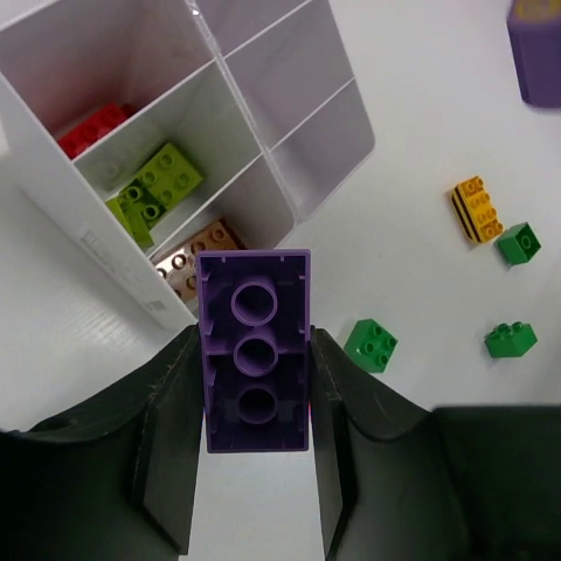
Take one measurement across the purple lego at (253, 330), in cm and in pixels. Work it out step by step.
Actual size ≈ 5.9 cm
Endpoints: (253, 251), (253, 450)
Size in pixels = 450 - 251 = 199 px
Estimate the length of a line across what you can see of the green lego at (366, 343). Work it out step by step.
Actual size ≈ 3.6 cm
Endpoints: (350, 335), (391, 355)
Size in pixels = √((391 - 350)² + (355 - 335)²) = 46 px
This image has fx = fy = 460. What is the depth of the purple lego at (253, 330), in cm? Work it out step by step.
Depth = focal length · actual size / size in pixels = 460 · 5.9 / 199 = 13.6 cm
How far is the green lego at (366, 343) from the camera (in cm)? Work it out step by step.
Depth = focal length · actual size / size in pixels = 460 · 3.6 / 46 = 36.0 cm
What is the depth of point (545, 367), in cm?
47.4
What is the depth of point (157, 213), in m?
0.303
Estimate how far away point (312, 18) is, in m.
0.291
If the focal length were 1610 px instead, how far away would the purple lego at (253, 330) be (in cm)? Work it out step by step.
Depth = focal length · actual size / size in pixels = 1610 · 5.9 / 199 = 47.7 cm
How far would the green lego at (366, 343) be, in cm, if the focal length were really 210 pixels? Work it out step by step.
Depth = focal length · actual size / size in pixels = 210 · 3.6 / 46 = 16.4 cm
